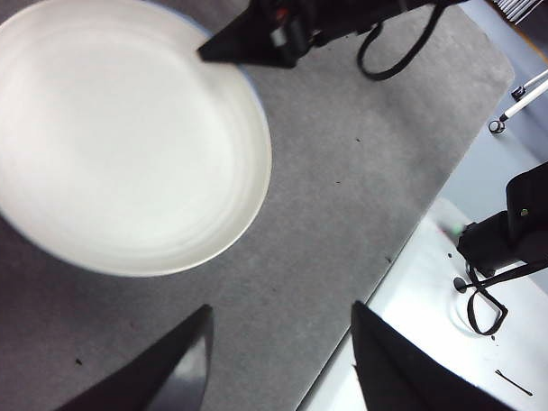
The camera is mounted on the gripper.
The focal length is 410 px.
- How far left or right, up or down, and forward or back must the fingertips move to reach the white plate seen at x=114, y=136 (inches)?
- left by 4.9 inches; up by 0.8 inches; forward by 7.9 inches
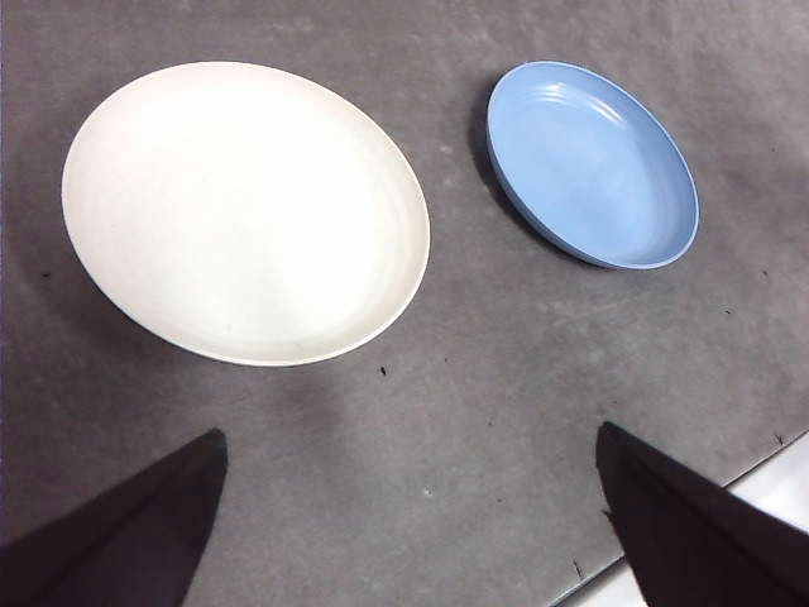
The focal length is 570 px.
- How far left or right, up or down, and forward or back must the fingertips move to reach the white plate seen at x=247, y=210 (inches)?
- left by 4.0 inches; up by 0.1 inches; forward by 9.4 inches
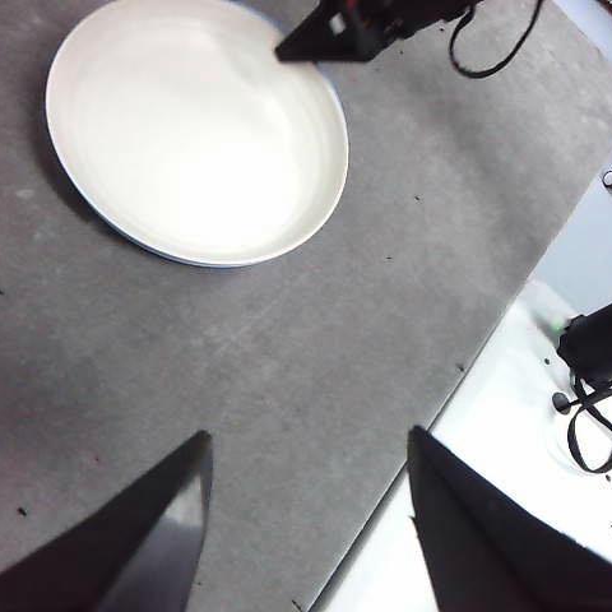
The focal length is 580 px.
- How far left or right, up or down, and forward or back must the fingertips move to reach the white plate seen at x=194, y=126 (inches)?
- left by 3.5 inches; up by 1.8 inches; forward by 13.9 inches
